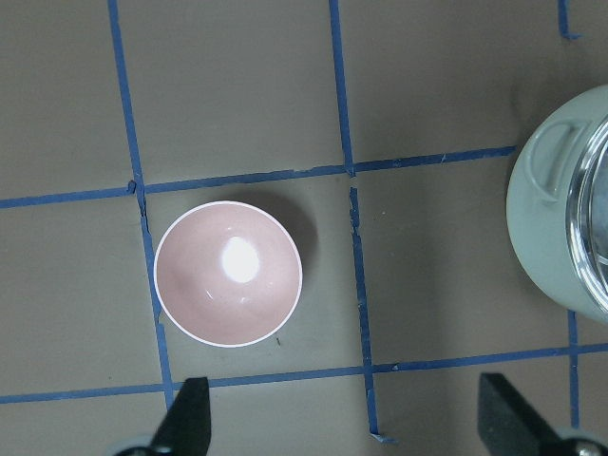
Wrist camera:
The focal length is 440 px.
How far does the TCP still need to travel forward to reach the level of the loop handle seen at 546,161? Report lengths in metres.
The loop handle seen at 546,161: 0.252 m.

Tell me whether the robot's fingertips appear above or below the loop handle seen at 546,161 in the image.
The robot's fingertips appear below the loop handle seen at 546,161 in the image.

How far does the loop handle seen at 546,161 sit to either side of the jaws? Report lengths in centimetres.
Looks like 20.8 cm to the right.

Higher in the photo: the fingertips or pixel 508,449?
In the photo, the fingertips appear higher than pixel 508,449.

